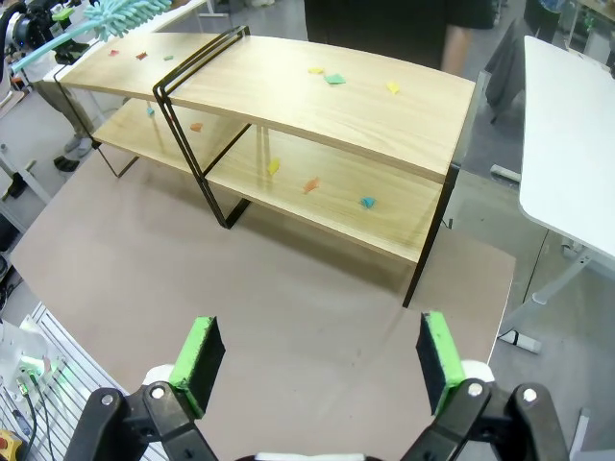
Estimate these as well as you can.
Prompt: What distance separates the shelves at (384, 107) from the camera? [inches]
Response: 15.2 inches

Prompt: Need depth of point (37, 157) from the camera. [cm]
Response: 233.9 centimeters

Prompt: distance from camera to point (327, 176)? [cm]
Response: 57.7 centimeters

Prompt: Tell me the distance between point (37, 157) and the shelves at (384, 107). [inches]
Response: 125.7 inches

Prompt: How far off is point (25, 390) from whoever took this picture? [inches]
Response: 24.6 inches

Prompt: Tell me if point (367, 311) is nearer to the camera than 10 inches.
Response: nope

